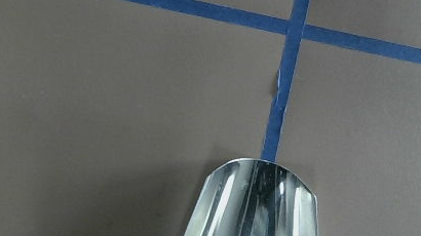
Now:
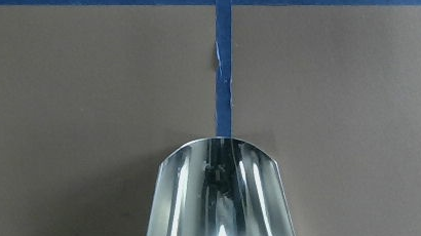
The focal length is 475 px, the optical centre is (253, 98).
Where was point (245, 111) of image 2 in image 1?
[293, 141]
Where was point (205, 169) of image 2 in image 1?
[245, 188]
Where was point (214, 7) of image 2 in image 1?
[284, 37]
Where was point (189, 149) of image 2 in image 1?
[237, 166]
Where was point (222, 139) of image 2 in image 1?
[267, 162]
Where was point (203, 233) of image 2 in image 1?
out of view
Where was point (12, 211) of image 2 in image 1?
[52, 189]
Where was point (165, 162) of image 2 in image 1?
[213, 174]
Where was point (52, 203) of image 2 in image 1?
[92, 190]
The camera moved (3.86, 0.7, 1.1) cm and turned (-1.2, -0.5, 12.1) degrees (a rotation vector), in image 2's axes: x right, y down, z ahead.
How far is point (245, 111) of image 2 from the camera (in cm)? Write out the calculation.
In image 1: (293, 141)
Lens distortion: small
Without the rotation = (293, 141) rotated by (1.2, 0.5, -12.1) degrees = (304, 121)
Parallax in x = 304 − 245 = 59 px
Pixels from centre = 304 − 253 = 51 px
Depth = (focal length × move right − pixels from centre × move ahead) / parallax = (475 × 3.86 − 51 × 1.1) / 59 = (1833.5 − 56.1) / 59 = 1777.4 / 59 = 30.1 cm
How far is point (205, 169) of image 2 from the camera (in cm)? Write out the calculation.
In image 1: (245, 188)
Lens distortion: small
Without the rotation = (245, 188) rotated by (1.2, 0.5, -12.1) degrees = (267, 177)
Parallax in x = 267 − 205 = 62 px
Pixels from centre = 267 − 253 = 14 px
Depth = (focal length × move right − pixels from centre × move ahead) / parallax = (475 × 3.86 − 14 × 1.1) / 62 = (1833.5 − 15.4) / 62 = 1818.1 / 62 = 29.3 cm
